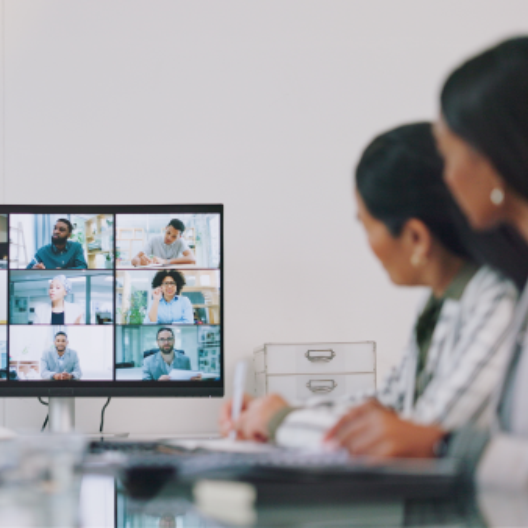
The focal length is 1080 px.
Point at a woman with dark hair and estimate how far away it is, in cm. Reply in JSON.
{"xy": [445, 314], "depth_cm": 175.1}
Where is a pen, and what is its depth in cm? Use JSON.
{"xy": [238, 392], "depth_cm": 177.9}
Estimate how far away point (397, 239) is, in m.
1.82
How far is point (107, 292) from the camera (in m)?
2.63
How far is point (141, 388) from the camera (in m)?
2.62
